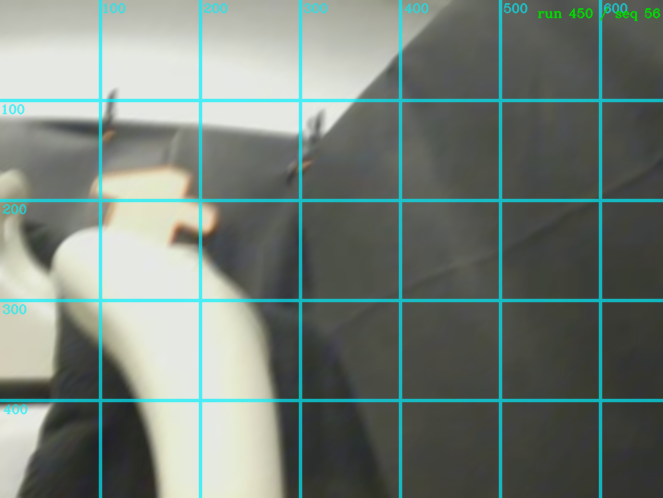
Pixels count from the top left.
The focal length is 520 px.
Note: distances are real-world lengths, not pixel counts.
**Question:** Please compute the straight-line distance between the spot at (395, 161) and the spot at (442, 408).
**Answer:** 37.4 centimetres

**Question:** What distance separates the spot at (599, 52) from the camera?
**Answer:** 41.0 centimetres

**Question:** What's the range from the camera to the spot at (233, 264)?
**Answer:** 89.3 centimetres

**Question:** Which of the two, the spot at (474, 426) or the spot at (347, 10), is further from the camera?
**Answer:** the spot at (347, 10)

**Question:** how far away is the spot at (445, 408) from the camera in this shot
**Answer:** 53.4 centimetres

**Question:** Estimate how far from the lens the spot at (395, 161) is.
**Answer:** 70.2 centimetres

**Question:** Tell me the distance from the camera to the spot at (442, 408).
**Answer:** 53.9 centimetres

